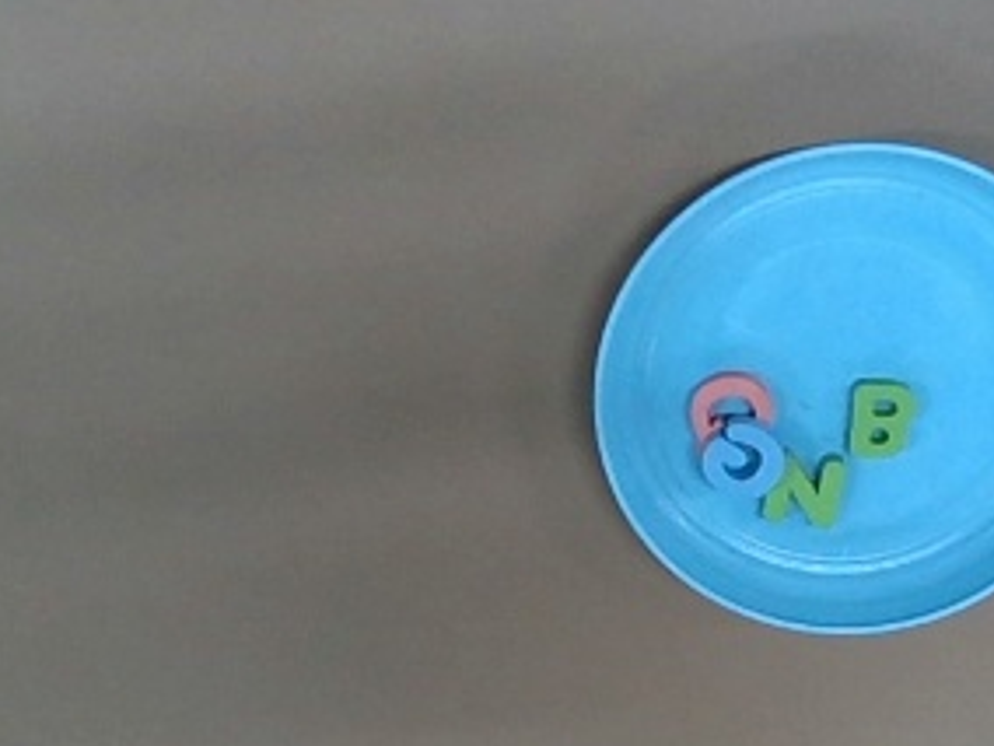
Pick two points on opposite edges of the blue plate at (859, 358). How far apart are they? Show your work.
True size ≈ 19.5 cm
Opposite edges: (855, 145), (855, 632)
Size in the image = 632 − 145 = 487 px
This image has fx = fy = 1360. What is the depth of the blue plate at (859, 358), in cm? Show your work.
Distance from the camera = focal length × true size ÷ size in the image = 1360 × 19.5 ÷ 487 = 54.5 cm
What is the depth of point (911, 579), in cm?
55.0
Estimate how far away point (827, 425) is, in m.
0.539
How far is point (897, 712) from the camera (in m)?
0.586
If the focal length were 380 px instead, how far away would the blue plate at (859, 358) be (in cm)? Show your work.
Distance from the camera = focal length × true size ÷ size in the image = 380 × 19.5 ÷ 487 = 15.2 cm
